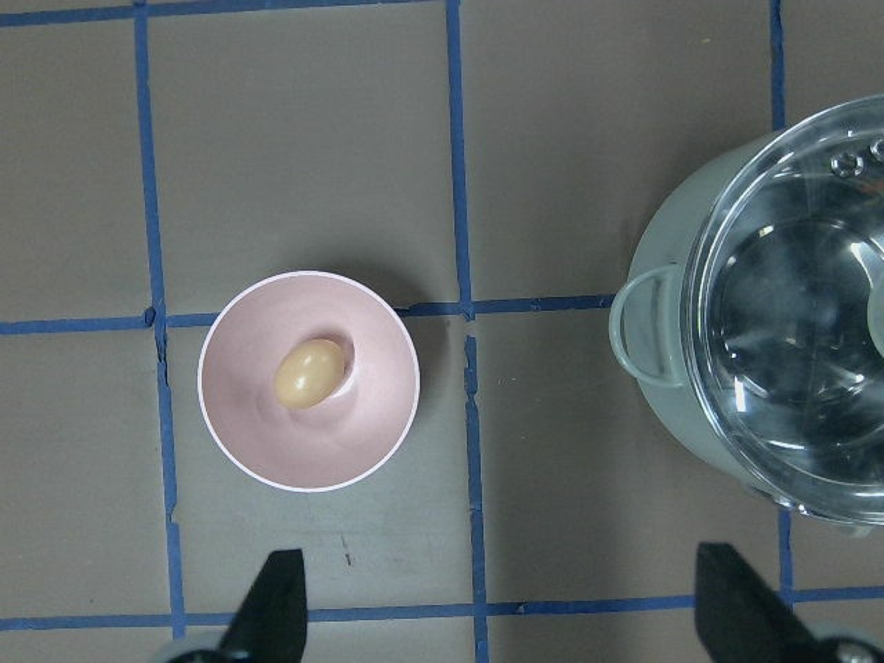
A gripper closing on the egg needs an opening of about 5.7 centimetres.
